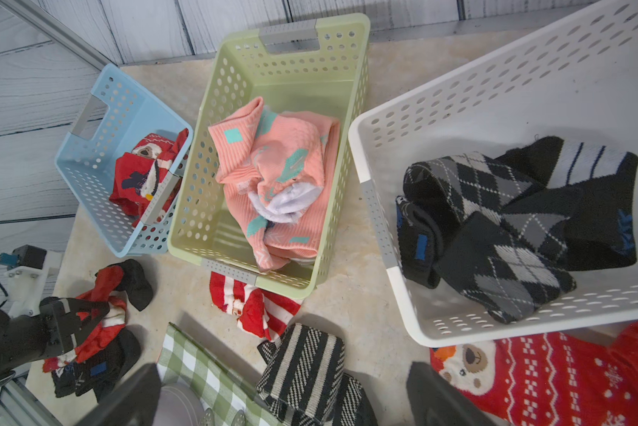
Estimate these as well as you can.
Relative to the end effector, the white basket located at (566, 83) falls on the right.
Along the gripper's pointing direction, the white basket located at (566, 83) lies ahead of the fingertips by 0.231 m.
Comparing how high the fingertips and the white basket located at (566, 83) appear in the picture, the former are lower.
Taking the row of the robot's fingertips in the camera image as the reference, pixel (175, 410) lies below it.
